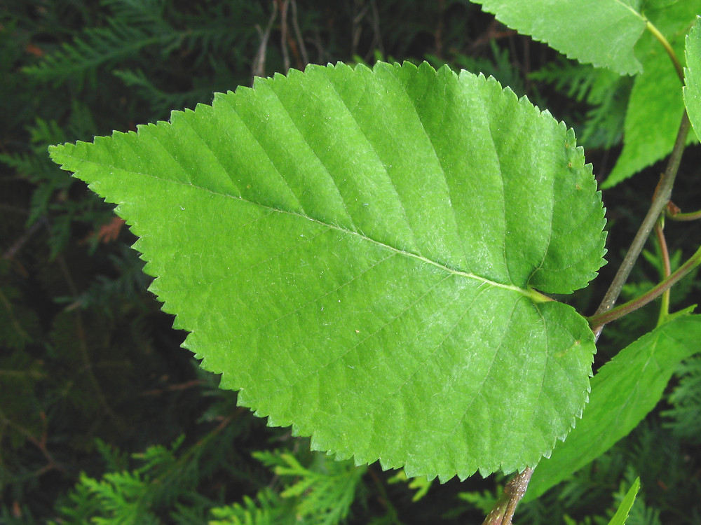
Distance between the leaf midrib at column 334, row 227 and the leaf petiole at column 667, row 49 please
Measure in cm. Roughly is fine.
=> Estimated: 9 cm.
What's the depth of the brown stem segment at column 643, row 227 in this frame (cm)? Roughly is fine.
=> That's 16 cm.
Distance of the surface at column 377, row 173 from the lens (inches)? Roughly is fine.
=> Depth: 5 in.
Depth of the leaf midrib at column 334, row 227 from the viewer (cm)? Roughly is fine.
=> Roughly 14 cm.
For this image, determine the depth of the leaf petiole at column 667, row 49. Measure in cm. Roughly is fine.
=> Roughly 17 cm from the viewpoint.
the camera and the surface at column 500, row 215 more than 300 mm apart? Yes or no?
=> no
